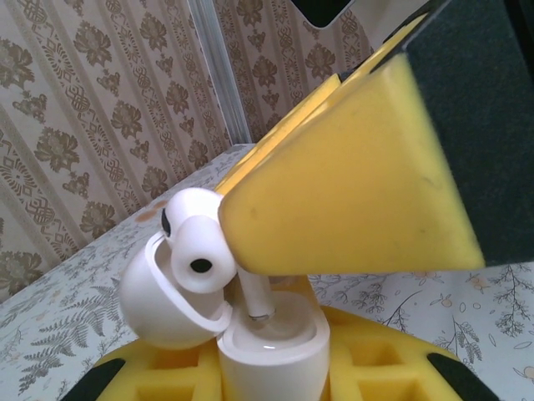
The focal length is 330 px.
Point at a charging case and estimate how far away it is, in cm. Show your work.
Position in the image: (275, 355)
Edges: (121, 281), (327, 375)
Apparent size = sqrt((327 - 121)^2 + (375 - 281)^2) = 226 px
True size ≈ 3.9 cm
Distance from the camera = focal length * true size / apparent size = 330 * 3.9 / 226 = 5.7 cm
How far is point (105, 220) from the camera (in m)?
0.593
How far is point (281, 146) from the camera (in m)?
0.053
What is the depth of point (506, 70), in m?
0.052
